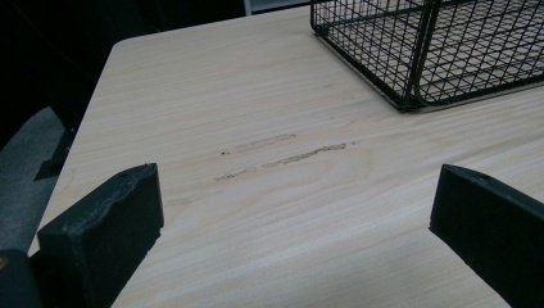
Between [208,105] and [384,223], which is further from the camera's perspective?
[208,105]

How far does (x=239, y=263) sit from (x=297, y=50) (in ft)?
0.881

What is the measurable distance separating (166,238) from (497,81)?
0.965 feet

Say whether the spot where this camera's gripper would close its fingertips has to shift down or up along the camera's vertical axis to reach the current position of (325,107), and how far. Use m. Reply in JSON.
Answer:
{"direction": "up", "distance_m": 0.048}

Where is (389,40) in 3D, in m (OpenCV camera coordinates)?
(0.140, -0.136, 0.332)

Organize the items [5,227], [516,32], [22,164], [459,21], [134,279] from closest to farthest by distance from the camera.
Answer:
1. [134,279]
2. [516,32]
3. [459,21]
4. [5,227]
5. [22,164]

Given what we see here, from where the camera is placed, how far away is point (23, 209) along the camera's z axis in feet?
3.568

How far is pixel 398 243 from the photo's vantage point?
143 mm

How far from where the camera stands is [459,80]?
0.236 meters

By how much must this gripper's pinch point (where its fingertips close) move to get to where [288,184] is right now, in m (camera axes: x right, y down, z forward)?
(0.001, 0.012, 0.068)

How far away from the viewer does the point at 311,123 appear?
22.6 cm

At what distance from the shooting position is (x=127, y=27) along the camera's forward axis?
3.957 feet

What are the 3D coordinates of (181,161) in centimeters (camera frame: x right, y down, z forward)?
(-6.8, 0.5, 20.9)

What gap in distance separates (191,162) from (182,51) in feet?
0.737

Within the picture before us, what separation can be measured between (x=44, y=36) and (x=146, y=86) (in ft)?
3.519

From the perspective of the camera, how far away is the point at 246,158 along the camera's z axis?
203mm

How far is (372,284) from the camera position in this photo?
130 millimetres

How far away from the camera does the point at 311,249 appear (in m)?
0.146

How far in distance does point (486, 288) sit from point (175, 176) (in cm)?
18.6

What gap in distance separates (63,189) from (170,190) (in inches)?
3.26

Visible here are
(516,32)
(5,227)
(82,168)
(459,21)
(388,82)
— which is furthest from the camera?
(5,227)

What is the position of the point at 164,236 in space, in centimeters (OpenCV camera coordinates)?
(-6.2, 4.8, 16.1)

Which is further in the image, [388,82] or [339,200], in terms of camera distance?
[388,82]

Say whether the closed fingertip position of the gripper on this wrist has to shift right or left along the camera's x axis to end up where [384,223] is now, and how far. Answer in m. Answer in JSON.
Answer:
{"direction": "right", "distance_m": 0.052}

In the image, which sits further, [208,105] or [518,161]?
[208,105]

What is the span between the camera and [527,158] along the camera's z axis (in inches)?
6.91

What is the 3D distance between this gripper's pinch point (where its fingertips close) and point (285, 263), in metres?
0.056
